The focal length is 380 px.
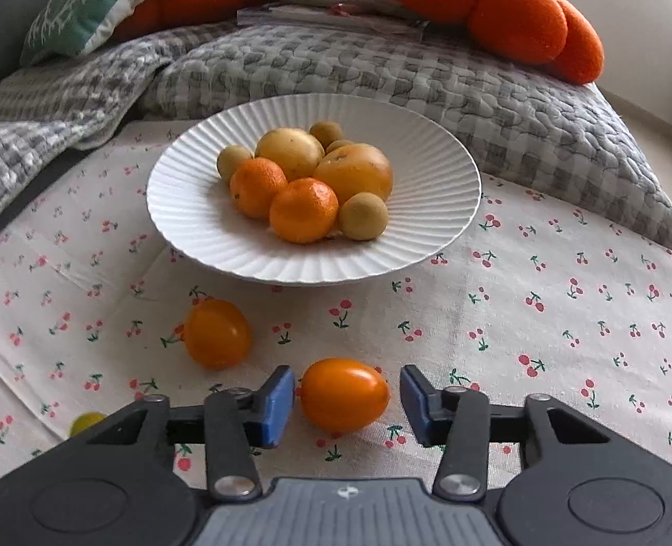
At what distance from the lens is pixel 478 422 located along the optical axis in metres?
0.08

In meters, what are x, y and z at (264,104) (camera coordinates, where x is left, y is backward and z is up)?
(0.060, -0.295, 0.142)

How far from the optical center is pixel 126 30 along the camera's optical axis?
41.8 centimetres

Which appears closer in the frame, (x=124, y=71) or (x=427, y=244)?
(x=427, y=244)

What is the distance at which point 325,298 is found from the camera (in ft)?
0.70

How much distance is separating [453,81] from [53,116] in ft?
1.51

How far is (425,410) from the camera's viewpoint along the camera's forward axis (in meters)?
0.10

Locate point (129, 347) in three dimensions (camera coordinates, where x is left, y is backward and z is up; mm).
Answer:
(115, -187, -40)

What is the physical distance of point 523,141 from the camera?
28.0cm

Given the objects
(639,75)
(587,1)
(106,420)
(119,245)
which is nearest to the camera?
(106,420)

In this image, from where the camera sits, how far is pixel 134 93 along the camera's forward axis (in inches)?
13.56

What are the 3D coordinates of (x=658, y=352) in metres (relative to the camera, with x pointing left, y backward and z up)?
(-0.222, -0.189, -0.053)

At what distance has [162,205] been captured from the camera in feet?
0.68

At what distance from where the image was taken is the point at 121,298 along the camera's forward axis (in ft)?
0.69

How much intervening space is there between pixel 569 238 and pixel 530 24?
0.779ft

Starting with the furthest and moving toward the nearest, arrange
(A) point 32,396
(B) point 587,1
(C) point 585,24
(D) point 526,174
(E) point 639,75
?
1. (E) point 639,75
2. (B) point 587,1
3. (C) point 585,24
4. (D) point 526,174
5. (A) point 32,396

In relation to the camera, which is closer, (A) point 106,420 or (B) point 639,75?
(A) point 106,420

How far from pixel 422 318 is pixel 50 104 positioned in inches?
20.04

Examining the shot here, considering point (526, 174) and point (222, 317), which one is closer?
point (222, 317)

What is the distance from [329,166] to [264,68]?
0.589 feet

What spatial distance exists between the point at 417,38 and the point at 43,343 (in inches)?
18.09

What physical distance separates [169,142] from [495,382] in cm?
34.4

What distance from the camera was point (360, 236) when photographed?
20.7 centimetres
